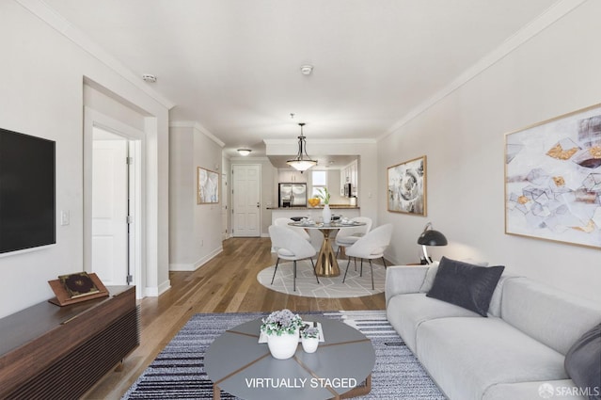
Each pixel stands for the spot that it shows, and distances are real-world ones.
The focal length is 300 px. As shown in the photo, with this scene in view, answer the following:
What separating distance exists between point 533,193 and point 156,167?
397 centimetres

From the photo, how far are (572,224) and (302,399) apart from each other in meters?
2.02

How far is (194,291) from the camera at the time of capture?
157 inches

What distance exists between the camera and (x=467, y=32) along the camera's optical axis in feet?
7.85

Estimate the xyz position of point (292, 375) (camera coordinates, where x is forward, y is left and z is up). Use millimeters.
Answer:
(1433, 36, -843)

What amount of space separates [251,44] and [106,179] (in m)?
2.43

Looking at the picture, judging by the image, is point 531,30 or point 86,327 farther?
point 531,30

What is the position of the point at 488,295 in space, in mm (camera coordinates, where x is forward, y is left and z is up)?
(2161, -1369, -691)

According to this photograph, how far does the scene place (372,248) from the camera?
4.07 m

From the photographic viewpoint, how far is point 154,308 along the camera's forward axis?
11.1 feet

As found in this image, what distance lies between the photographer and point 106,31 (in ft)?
7.81

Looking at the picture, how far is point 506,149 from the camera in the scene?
2.53 meters

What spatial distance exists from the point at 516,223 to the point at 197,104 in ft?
13.1

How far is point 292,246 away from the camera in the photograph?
406 centimetres

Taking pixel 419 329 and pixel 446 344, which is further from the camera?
pixel 419 329

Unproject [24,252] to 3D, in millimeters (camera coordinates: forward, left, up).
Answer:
(1922, 1779, -340)

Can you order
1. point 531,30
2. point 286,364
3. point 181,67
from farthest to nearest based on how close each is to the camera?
point 181,67
point 531,30
point 286,364

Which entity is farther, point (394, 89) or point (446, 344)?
point (394, 89)

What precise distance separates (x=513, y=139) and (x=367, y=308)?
7.14ft

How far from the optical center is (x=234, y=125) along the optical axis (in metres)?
5.34

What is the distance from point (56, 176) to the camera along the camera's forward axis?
2.17 meters

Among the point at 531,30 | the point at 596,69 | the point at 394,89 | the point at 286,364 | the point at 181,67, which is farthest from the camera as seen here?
the point at 394,89

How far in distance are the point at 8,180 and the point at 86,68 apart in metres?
1.27
